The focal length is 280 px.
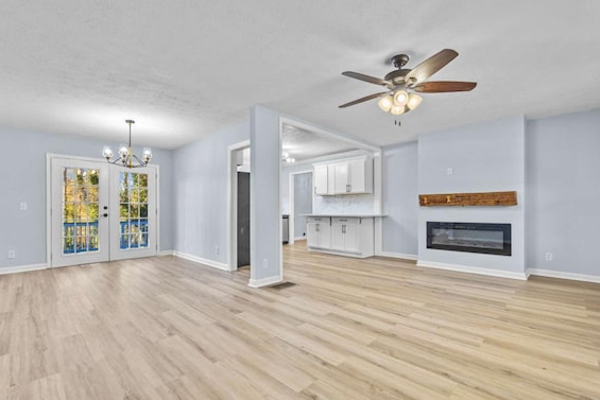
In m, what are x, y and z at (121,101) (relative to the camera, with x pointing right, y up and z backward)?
(-2.37, 1.30, -3.73)

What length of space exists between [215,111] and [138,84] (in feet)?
3.70

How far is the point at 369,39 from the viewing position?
242 cm

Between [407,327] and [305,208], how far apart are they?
26.0ft

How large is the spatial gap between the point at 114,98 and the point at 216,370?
3.54 meters

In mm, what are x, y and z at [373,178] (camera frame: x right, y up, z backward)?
(1723, 488, -6685)

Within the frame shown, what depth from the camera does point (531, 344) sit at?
7.42 ft

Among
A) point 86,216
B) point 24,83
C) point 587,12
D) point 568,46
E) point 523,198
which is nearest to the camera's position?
point 587,12

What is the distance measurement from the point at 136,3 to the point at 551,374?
377 cm

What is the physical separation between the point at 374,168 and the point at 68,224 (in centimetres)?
648

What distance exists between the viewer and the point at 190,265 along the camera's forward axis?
5.30 metres

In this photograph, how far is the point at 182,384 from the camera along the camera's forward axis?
171 cm

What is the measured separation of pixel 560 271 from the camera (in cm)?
439

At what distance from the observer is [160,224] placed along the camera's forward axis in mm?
6526

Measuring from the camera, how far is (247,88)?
339cm

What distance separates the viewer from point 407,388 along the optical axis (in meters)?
1.68

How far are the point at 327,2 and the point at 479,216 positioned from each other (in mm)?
4274

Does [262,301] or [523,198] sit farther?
[523,198]

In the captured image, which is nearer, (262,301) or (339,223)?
(262,301)

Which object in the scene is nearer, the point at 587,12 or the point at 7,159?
the point at 587,12

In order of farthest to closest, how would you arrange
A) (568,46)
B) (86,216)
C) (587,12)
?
(86,216), (568,46), (587,12)

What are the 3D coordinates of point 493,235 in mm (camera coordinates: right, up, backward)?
(3148, -581, -4628)

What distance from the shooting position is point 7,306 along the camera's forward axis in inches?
122
